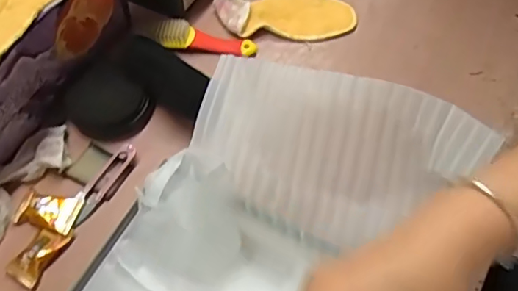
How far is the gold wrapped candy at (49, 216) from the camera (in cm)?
58.2
